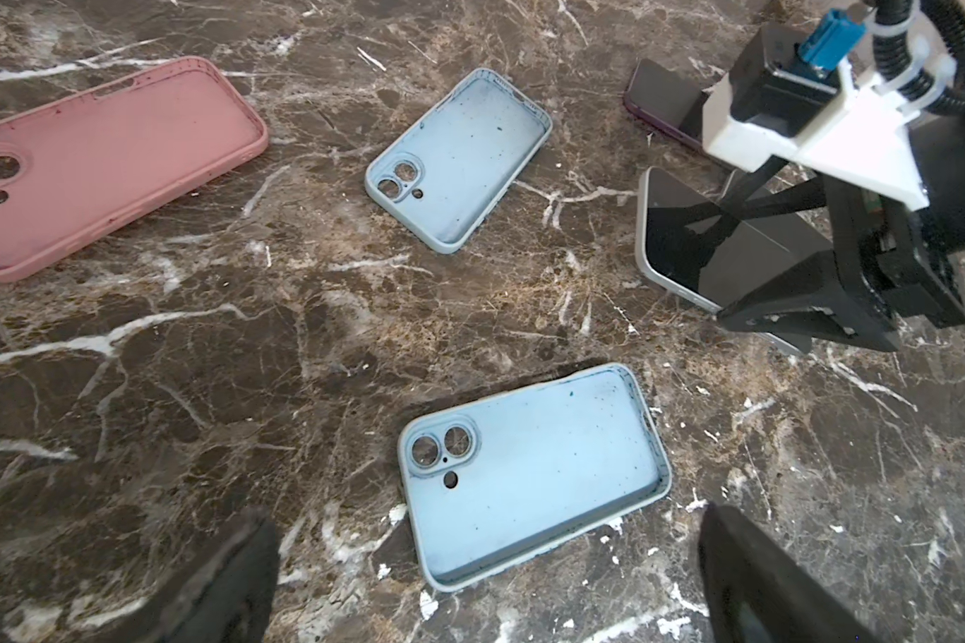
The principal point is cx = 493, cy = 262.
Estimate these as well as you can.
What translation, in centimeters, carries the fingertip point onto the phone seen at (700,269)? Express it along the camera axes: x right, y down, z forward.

15.3, -5.0, 24.7

